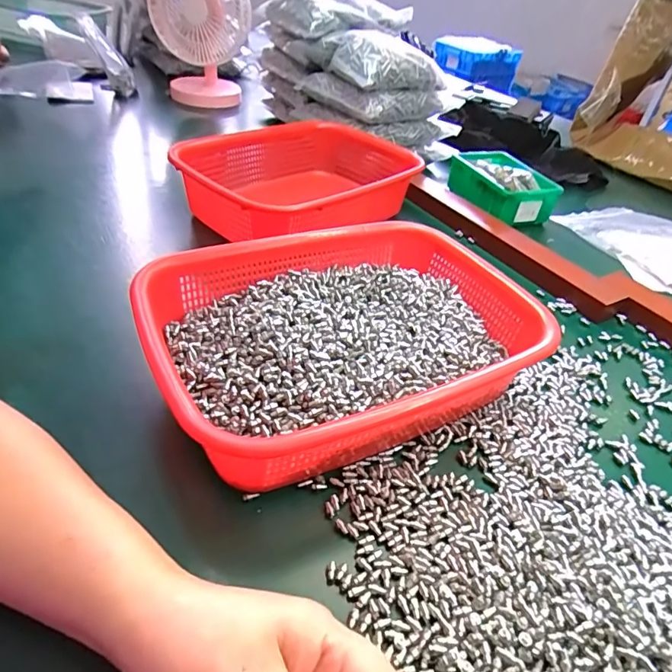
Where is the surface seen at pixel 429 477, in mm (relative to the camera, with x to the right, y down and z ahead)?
(63, 96, 321)

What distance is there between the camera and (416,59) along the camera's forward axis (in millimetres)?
715

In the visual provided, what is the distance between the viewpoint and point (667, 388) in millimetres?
425

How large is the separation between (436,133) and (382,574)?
716mm

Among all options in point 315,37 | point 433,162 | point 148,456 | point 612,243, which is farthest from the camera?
point 433,162

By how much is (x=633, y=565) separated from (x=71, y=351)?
1.355ft

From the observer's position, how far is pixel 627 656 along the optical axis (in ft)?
0.782

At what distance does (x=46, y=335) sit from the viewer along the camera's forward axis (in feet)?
1.256

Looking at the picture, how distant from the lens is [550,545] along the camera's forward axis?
28.6 cm

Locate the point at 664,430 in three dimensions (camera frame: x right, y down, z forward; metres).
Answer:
(0.265, 0.077, 0.382)

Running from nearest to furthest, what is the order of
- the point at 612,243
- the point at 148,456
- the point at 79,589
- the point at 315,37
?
the point at 79,589, the point at 148,456, the point at 612,243, the point at 315,37

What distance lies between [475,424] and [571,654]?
0.512 feet

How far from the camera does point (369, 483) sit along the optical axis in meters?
0.310

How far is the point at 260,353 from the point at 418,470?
0.448ft

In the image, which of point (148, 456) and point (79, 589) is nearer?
point (79, 589)

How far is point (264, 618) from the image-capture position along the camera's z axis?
7.36 inches

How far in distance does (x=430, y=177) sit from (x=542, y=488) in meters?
0.607

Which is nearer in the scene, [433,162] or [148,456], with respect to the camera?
[148,456]

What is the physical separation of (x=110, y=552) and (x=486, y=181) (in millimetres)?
638

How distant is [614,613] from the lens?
0.248 meters

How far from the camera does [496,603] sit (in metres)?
0.257

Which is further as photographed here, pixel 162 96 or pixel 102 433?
pixel 162 96

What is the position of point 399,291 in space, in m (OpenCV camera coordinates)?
(0.057, -0.040, 0.427)
